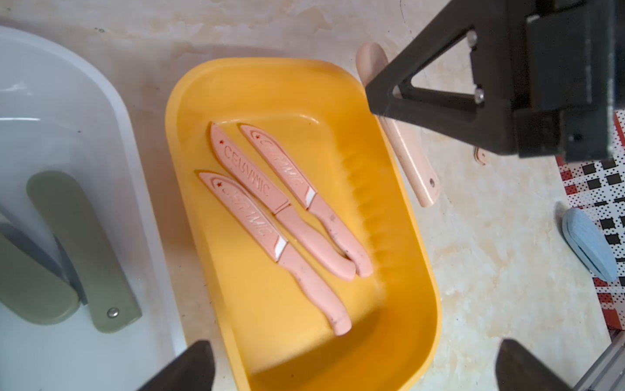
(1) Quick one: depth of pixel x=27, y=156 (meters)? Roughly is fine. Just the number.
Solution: 0.20
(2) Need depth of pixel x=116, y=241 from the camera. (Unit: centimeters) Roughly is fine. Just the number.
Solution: 21
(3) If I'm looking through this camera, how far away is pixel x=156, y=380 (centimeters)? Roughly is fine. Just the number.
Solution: 8
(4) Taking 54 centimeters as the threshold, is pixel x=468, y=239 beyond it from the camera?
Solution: No.
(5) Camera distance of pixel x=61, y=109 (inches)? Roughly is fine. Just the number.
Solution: 8
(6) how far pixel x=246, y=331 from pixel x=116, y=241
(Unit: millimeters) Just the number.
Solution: 105
